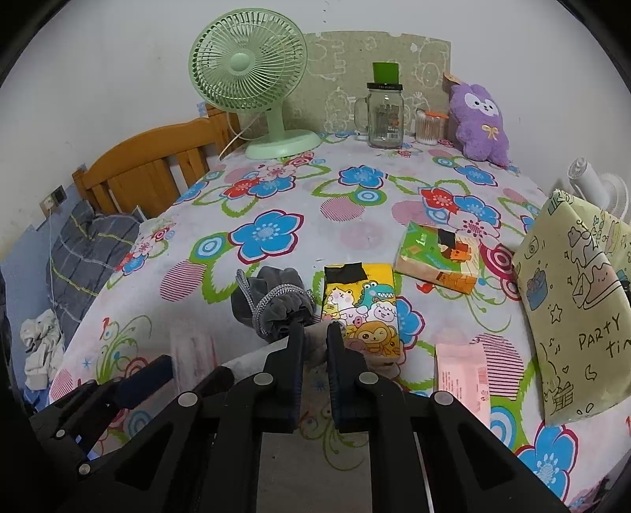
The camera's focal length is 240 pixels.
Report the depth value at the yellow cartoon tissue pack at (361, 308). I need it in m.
Somewhere near 0.16 meters.
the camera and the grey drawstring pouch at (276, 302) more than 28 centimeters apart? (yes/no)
No
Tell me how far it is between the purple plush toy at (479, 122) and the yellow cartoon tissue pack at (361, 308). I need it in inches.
Roughly 20 inches in a straight line.
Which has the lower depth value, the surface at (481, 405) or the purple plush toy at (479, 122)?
the surface at (481, 405)
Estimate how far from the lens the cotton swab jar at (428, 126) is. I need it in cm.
Roughly 44 centimeters from the viewpoint.
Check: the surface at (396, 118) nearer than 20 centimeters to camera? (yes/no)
No
